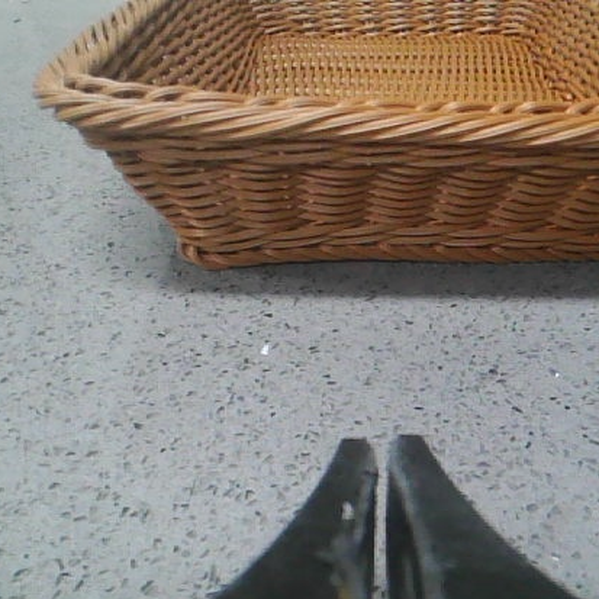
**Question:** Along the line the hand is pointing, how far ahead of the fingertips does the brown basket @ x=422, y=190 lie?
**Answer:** 13 cm in the pointing direction.

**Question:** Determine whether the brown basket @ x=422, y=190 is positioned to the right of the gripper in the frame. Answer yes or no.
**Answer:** yes

